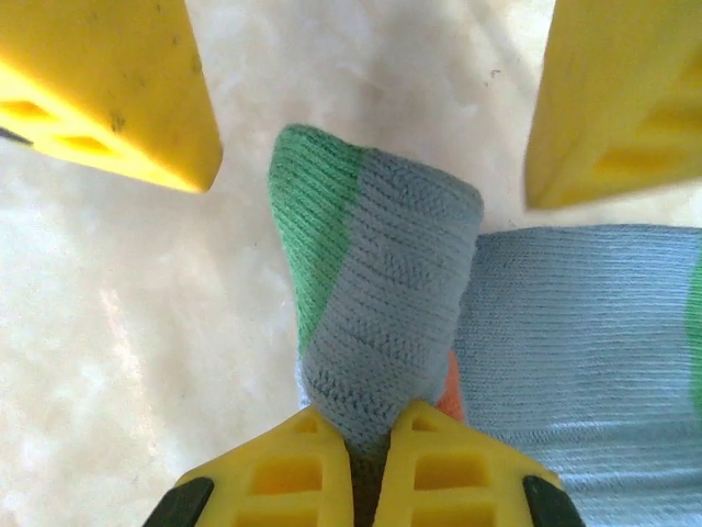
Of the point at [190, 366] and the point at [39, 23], the point at [190, 366] is lower.
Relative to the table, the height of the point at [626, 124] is 3.0 inches.
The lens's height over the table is 4.8 inches.
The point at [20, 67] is 2.8 inches above the table.
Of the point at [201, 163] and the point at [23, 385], the point at [201, 163] is higher.
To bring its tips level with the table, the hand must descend 0.9 inches.
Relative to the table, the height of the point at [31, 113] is 2.4 inches.
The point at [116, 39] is 2.3 inches above the table.
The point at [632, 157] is 2.8 inches above the table.
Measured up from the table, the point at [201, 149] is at 1.2 inches.
